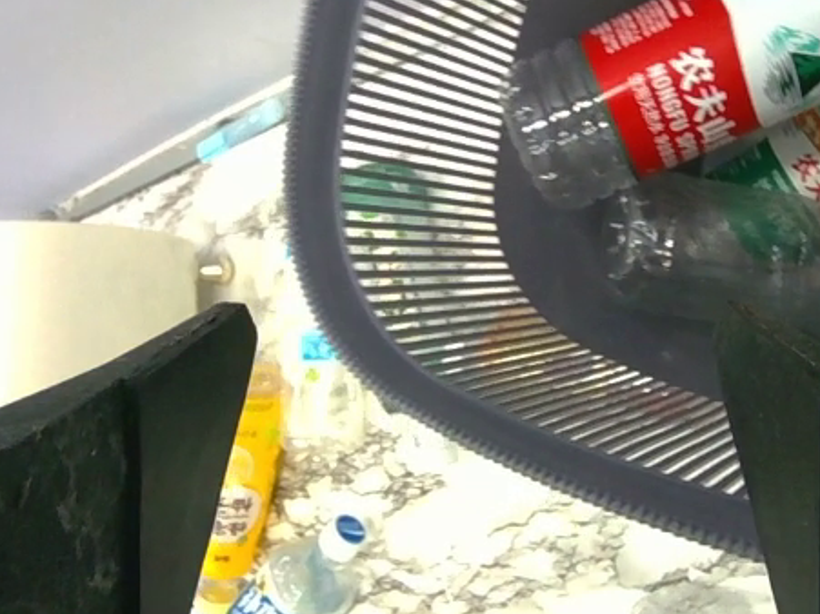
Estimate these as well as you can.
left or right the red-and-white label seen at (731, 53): right
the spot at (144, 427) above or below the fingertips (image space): below
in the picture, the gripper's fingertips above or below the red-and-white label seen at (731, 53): below
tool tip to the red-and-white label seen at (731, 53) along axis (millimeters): 137
